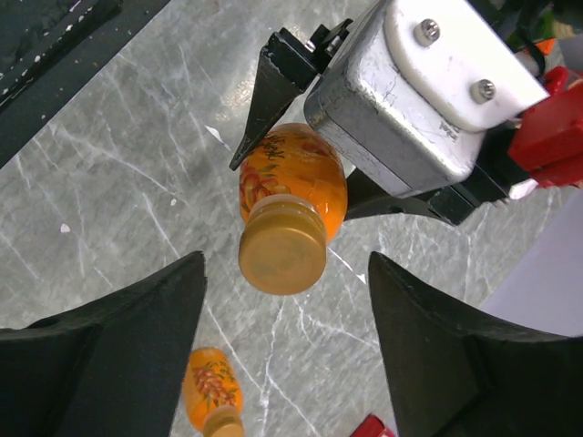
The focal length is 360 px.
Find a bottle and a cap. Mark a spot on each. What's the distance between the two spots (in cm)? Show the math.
Bottle: at (292, 181), depth ~ 18.3 cm
Cap: at (282, 246), depth ~ 15.6 cm
Difference in the image plane ~ 3.1 cm
Depth difference = 18.3 - 15.6 = 2.7 cm
Total distance = sqrt(difference in the image plane**2 + depth difference**2) = sqrt(3.1**2 + 2.7**2) = 4.1 cm
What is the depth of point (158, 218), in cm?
39.0
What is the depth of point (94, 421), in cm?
7.5
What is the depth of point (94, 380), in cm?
7.1
